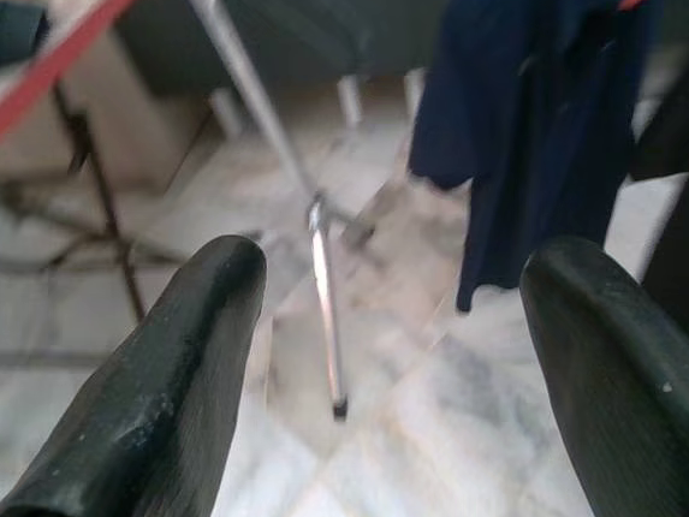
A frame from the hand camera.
Prompt: Is the surface at (615, 363) farther from the camera than the surface at (502, 343), or is it the other way around?
A. the surface at (615, 363)
B. the surface at (502, 343)
Response: B.

Prompt: I'd like the distance from the camera to the surface at (399, 254).
A. 75.5cm
B. 111.7cm
Response: B.

Prompt: Give the 3D distance separating the surface at (615, 363) and the surface at (338, 504).
A. 47.2cm
B. 142.3cm
C. 81.9cm
D. 247.1cm
Response: C.

